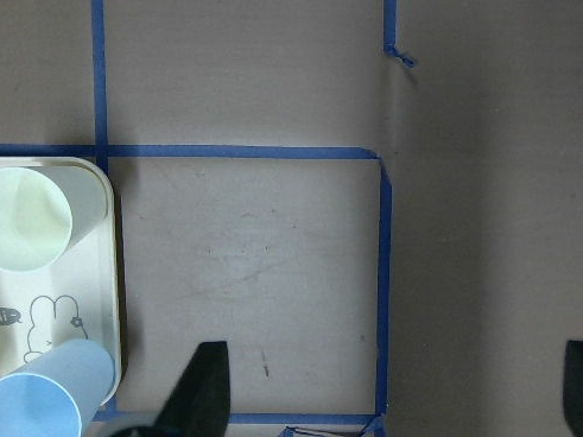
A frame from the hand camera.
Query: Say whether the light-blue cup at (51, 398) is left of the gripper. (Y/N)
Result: Y
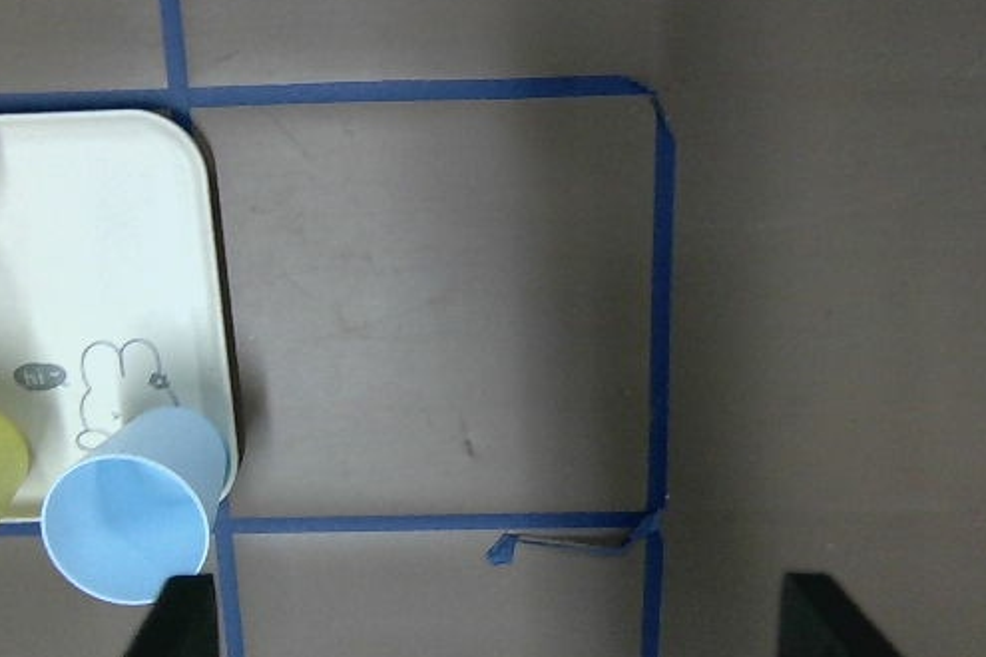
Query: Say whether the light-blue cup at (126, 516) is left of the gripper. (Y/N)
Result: Y
